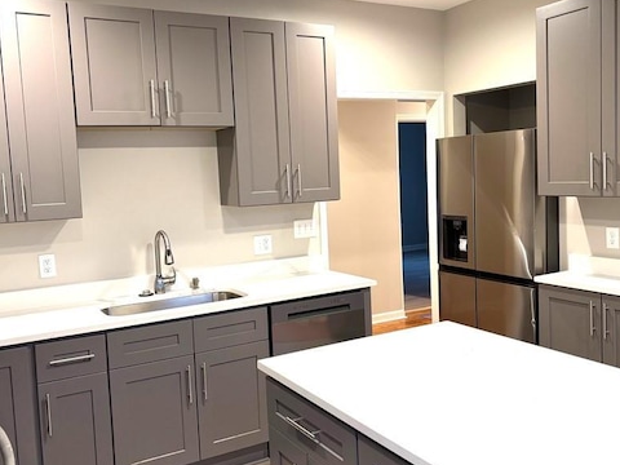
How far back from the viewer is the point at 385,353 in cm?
203

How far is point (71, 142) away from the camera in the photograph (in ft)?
9.78

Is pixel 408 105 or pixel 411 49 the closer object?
pixel 411 49

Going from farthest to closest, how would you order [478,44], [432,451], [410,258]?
[410,258], [478,44], [432,451]

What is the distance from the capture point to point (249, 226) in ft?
12.5

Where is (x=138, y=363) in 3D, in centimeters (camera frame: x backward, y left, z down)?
(-292, 83, 64)

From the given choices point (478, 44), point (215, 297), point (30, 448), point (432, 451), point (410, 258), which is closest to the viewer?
point (432, 451)

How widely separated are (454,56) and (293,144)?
1681 millimetres

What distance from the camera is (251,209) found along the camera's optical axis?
3.81 m

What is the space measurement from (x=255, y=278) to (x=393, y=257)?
239 cm

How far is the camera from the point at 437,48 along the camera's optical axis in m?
4.49

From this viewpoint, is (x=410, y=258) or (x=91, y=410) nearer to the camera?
(x=91, y=410)

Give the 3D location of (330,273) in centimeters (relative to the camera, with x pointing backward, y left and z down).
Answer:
(-393, -13, 27)

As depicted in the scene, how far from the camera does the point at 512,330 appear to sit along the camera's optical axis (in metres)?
3.69

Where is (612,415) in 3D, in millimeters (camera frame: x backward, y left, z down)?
(-1458, -744, 448)

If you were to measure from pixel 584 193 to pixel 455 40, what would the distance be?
1.80 meters

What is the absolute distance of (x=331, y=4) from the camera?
13.2 ft

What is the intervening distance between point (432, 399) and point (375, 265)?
420cm

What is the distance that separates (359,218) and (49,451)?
11.6 ft

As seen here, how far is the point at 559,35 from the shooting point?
324cm

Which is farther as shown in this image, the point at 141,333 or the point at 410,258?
the point at 410,258

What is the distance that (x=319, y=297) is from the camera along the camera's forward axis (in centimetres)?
338

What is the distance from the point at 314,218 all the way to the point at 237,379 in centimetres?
129
